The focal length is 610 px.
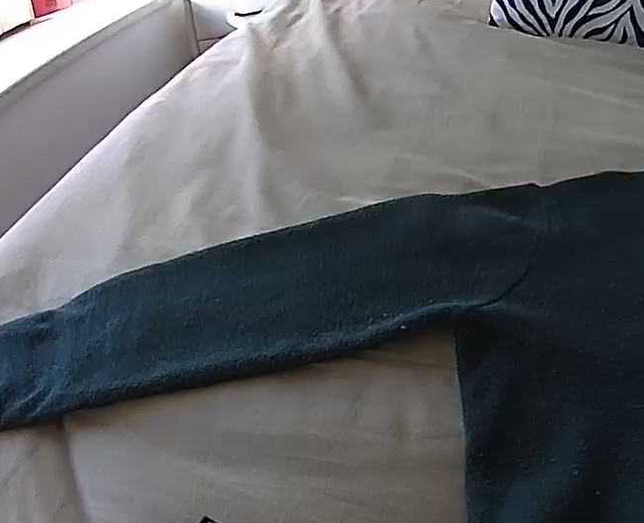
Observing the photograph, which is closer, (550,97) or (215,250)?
(215,250)

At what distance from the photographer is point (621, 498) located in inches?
9.21

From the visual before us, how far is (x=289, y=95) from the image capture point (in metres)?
0.672

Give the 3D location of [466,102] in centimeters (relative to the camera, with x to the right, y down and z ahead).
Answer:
(14.2, -16.5, 59.6)

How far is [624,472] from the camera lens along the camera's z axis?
246 millimetres

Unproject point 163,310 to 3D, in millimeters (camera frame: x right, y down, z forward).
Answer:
(-105, 29, 386)

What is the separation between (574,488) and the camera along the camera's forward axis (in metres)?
0.246

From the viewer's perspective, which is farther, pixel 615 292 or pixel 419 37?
pixel 419 37

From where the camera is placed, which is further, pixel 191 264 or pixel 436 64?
pixel 436 64

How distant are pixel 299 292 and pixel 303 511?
150 millimetres

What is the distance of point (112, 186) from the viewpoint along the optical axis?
1.840 feet

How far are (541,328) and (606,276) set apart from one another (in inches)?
2.53

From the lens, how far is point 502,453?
0.269 meters

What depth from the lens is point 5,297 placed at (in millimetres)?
451

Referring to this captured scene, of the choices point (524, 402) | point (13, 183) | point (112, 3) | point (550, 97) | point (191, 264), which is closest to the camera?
point (524, 402)

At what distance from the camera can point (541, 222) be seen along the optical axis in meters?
0.403

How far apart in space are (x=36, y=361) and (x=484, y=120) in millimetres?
440

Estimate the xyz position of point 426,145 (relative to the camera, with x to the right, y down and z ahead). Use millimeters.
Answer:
(90, -105, 531)

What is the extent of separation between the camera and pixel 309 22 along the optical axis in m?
0.941

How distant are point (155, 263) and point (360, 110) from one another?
0.282 metres

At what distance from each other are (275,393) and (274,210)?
18.1cm

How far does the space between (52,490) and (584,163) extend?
0.462m

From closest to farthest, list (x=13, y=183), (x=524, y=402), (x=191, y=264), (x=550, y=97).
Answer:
(x=524, y=402), (x=191, y=264), (x=550, y=97), (x=13, y=183)
